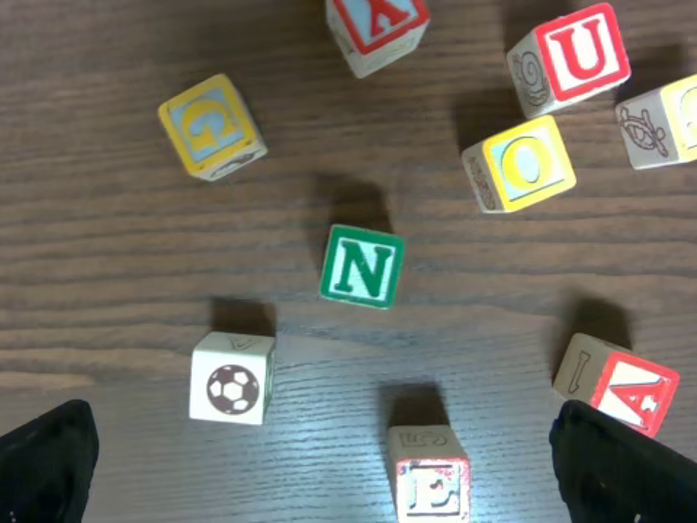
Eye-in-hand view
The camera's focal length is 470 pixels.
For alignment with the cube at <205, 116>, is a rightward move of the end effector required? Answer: no
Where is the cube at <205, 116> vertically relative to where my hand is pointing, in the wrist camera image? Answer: 43 millimetres up
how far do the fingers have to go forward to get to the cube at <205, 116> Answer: 116 millimetres
